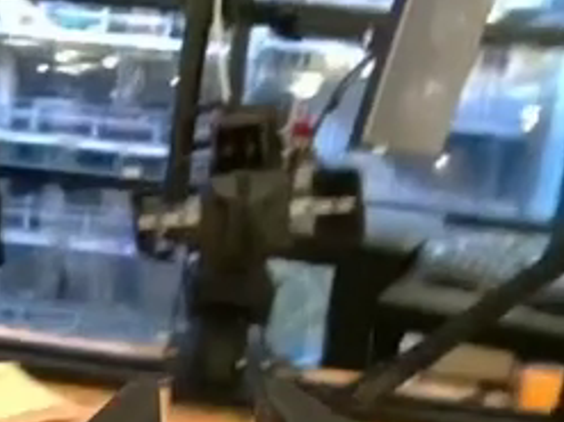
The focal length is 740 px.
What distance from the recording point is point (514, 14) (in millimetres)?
3599

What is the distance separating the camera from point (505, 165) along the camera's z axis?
369.4 cm

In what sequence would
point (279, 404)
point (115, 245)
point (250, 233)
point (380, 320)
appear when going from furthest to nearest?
point (115, 245)
point (380, 320)
point (250, 233)
point (279, 404)

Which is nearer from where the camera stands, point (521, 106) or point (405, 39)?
point (405, 39)

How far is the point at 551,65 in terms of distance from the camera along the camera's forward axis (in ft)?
12.016

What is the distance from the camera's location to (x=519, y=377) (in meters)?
1.179

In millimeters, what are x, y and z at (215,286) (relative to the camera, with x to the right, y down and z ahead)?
(-65, 72, 701)

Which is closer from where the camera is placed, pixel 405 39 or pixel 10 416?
pixel 10 416

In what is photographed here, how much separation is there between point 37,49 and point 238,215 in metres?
2.875

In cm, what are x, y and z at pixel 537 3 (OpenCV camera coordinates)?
(108.0, -89.3, 360.1)

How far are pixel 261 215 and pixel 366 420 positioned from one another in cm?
34.2

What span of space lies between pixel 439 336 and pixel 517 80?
2.970m

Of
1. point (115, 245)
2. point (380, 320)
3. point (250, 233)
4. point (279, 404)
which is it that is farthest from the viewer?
point (115, 245)

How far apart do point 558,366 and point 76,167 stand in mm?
2534

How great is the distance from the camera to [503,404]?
36.70 inches

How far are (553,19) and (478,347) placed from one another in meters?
2.750

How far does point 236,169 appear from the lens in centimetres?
69.9

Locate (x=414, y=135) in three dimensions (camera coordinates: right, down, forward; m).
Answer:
(0.241, -0.139, 1.510)

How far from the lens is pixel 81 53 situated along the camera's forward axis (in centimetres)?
323.4

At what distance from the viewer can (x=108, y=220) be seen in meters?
3.285

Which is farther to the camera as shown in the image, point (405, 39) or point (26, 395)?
point (405, 39)

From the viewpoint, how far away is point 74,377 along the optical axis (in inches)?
31.97

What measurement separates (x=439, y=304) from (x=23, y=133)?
8.181 ft
